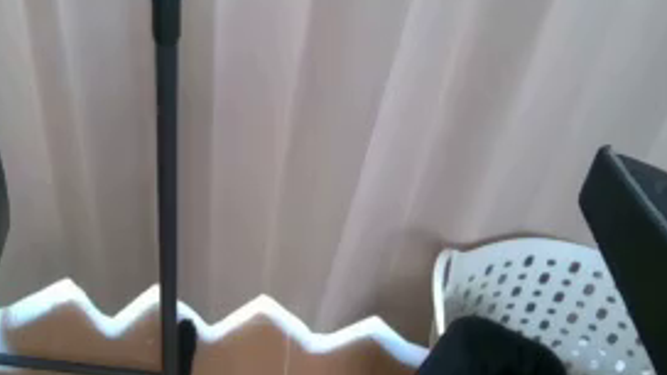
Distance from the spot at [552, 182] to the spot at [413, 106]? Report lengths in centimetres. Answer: 24.3 centimetres
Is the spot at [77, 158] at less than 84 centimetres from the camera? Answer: Nope
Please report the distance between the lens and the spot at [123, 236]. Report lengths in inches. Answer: 49.7 inches
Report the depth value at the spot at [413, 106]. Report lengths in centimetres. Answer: 106.6 centimetres
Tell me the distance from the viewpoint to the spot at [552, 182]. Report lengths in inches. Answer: 45.6 inches
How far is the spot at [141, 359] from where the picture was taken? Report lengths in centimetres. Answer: 134.6 centimetres
